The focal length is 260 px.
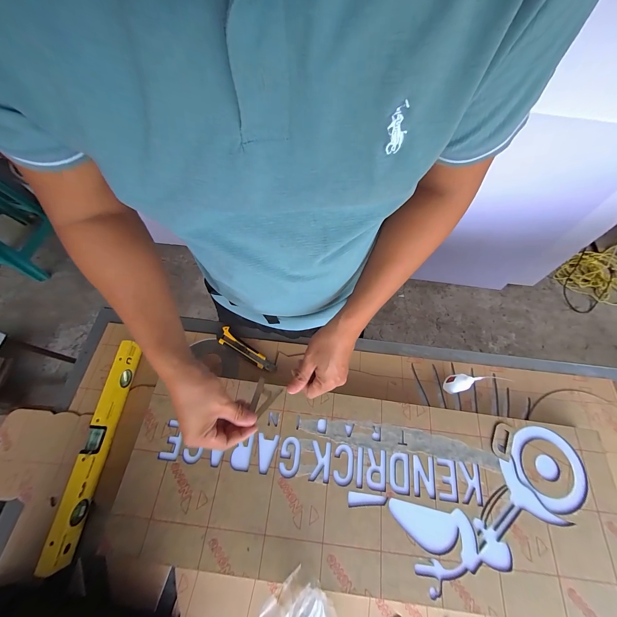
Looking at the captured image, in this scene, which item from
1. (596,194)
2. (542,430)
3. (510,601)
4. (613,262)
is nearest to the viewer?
(510,601)

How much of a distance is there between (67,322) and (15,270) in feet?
1.574

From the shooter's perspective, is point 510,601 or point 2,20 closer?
point 2,20

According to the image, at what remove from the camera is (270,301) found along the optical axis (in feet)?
1.219

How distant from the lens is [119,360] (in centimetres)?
54.6

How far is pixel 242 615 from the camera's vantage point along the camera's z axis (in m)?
0.434

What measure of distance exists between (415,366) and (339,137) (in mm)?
555

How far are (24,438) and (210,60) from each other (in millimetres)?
753

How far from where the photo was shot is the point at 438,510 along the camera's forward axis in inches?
18.59

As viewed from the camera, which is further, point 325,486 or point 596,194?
point 596,194

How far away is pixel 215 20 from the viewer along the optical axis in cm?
13.8

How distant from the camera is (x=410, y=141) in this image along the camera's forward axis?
19.4cm

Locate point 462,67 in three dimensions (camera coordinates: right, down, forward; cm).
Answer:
(9.6, -15.1, 16.3)

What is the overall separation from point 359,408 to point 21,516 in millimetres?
654

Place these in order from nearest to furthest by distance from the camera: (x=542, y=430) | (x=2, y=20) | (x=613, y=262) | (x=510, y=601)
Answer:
(x=2, y=20), (x=510, y=601), (x=542, y=430), (x=613, y=262)

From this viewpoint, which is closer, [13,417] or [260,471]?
[260,471]

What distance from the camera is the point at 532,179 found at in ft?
4.550

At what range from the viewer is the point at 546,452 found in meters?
0.515

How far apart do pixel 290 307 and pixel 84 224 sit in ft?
0.881

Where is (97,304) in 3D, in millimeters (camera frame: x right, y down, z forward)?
(-1209, -22, 1497)

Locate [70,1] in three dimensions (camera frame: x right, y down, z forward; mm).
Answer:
(-123, -159, 135)

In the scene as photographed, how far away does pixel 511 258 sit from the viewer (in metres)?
1.503

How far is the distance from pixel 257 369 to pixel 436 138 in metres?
0.521
